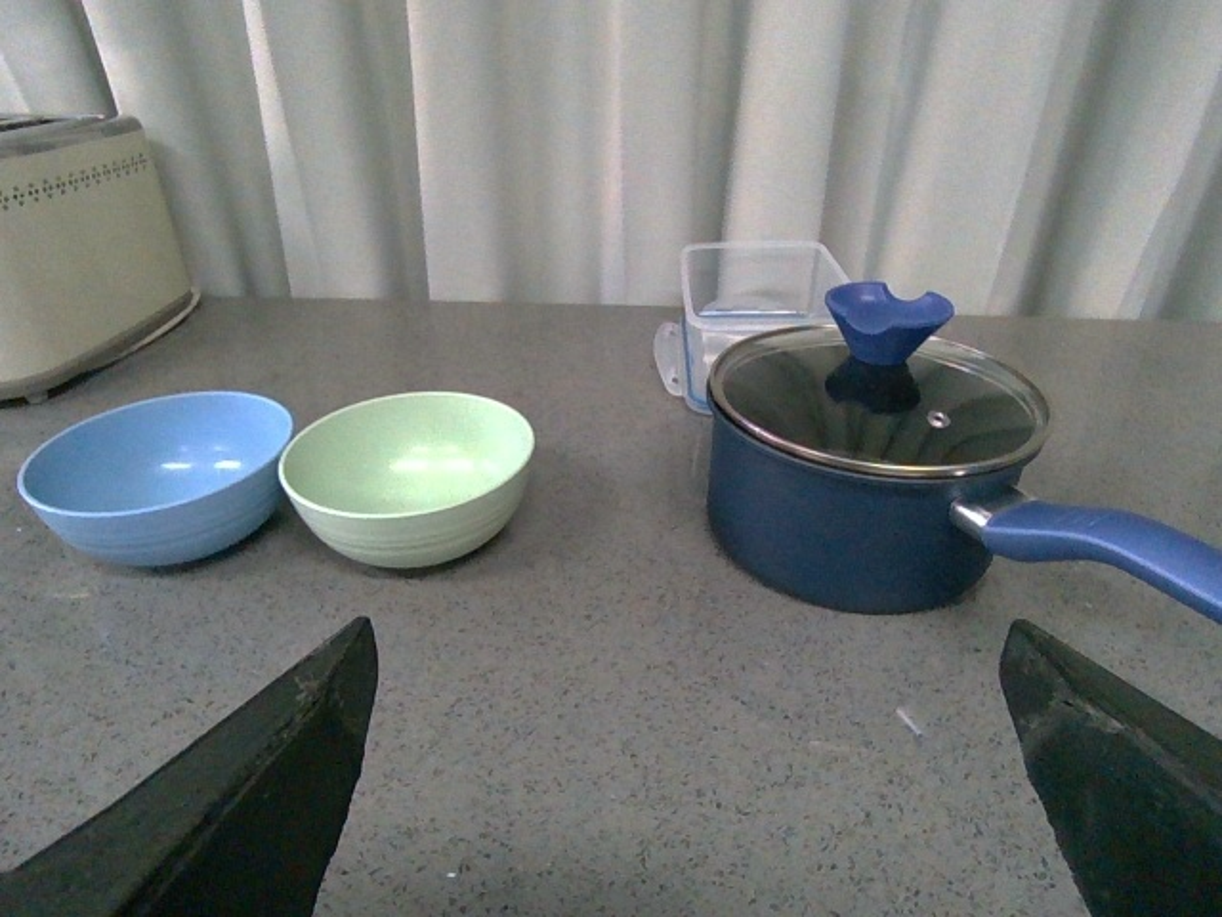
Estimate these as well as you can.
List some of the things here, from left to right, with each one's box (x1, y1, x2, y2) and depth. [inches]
beige toaster: [0, 115, 199, 401]; 24.4 in
blue bowl: [17, 392, 292, 567]; 18.1 in
green bowl: [279, 392, 535, 567]; 18.4 in
clear plastic container: [653, 241, 848, 413]; 28.8 in
blue pot with lid: [708, 283, 1222, 623]; 14.9 in

